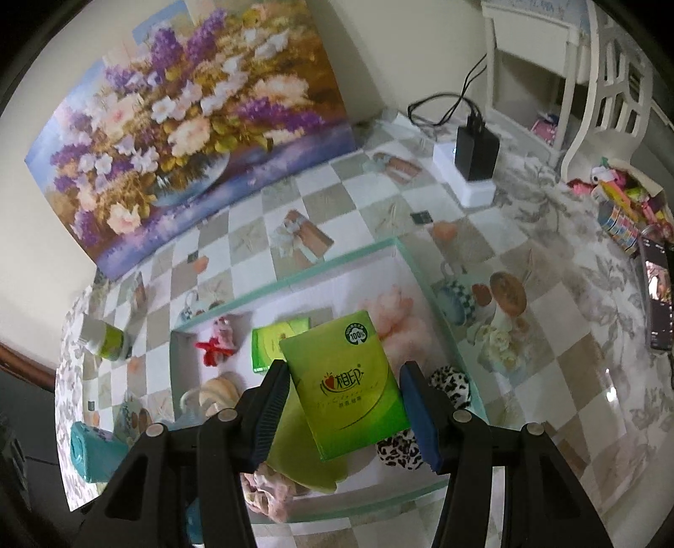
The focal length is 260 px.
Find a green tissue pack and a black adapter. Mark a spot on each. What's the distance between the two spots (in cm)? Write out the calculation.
Green tissue pack: at (342, 375), depth: about 11.5 cm
Black adapter: at (478, 145), depth: about 22.1 cm
Gap across the image: about 25.4 cm
Depth gap = 22.1 - 11.5 = 10.6 cm
Total distance = sqrt(gap across the image^2 + depth gap^2) = sqrt(25.4^2 + 10.6^2) = 27.5 cm
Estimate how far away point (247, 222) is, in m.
0.365
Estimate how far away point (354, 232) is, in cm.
30.8
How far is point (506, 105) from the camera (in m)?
0.401
